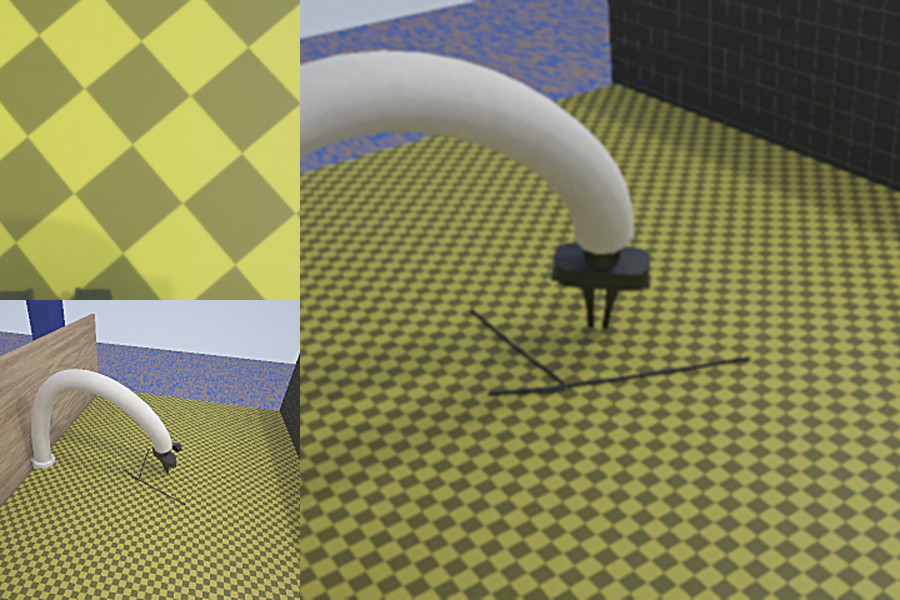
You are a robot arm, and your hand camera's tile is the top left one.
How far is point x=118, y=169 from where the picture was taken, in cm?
11.8 centimeters
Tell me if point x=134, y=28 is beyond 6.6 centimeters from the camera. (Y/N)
Y
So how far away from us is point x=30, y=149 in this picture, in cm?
11.9 centimeters
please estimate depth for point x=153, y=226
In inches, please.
4.6 inches
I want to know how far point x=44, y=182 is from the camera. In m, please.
0.118 meters
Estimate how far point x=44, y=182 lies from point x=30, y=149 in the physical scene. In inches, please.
0.4 inches
